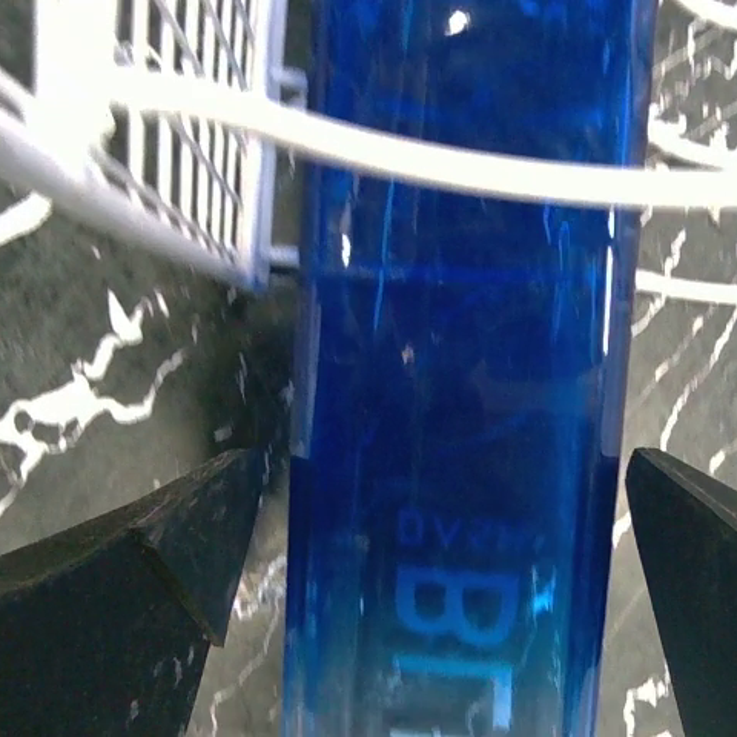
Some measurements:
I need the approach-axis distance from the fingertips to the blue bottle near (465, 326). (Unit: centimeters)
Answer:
0.6 centimeters
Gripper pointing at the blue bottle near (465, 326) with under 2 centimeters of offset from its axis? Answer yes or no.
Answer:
no
